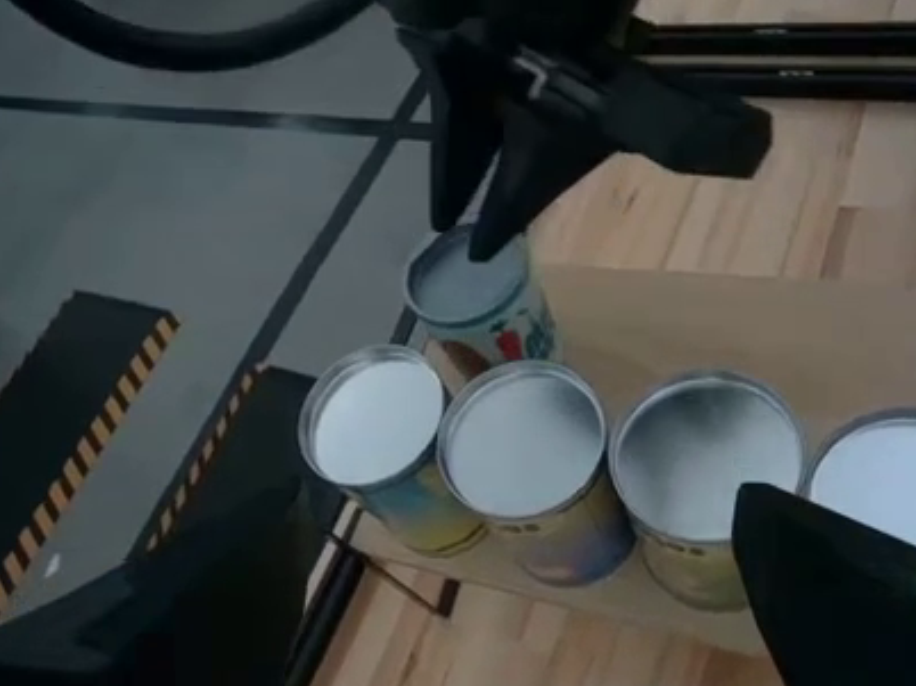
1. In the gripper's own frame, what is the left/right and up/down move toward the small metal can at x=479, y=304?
Left 8 mm and down 24 mm.
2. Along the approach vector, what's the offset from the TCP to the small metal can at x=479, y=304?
About 250 mm.
